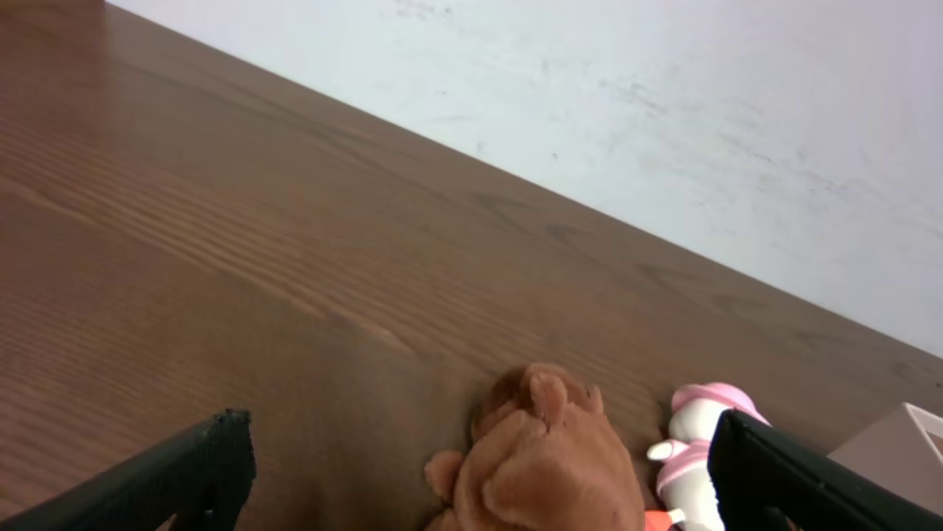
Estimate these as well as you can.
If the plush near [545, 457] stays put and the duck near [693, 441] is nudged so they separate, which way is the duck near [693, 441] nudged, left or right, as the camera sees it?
right
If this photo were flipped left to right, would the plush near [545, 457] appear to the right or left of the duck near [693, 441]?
right
